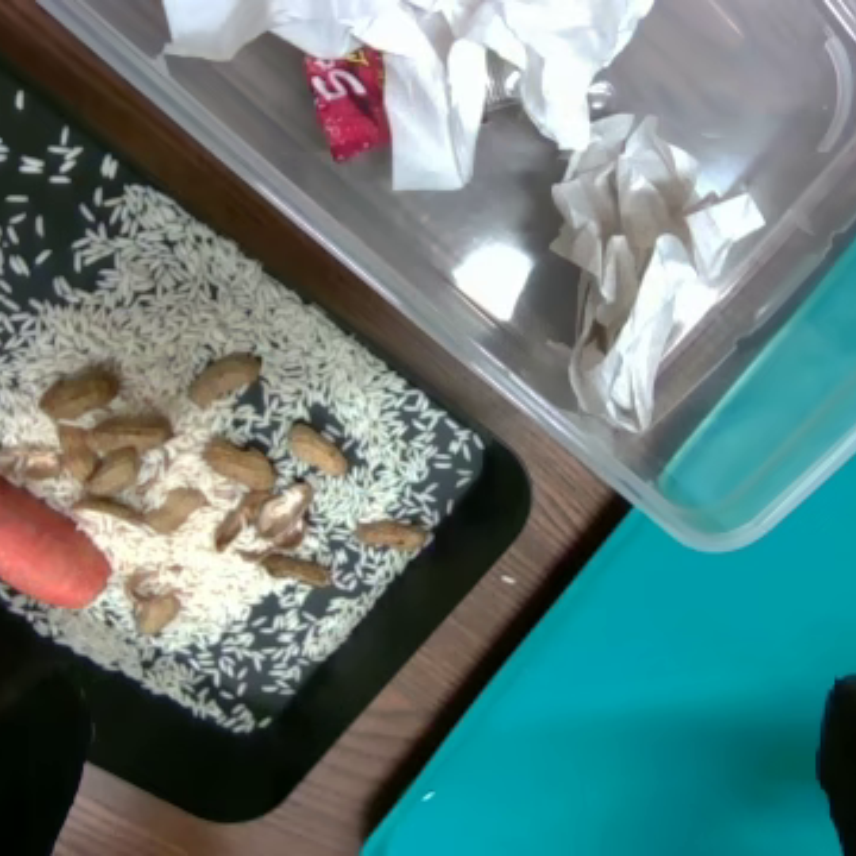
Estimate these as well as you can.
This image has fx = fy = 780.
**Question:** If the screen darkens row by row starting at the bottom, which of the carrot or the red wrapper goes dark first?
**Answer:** The carrot.

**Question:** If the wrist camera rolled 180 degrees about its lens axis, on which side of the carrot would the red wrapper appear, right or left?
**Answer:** Left.

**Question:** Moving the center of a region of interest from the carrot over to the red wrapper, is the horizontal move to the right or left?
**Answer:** Right.

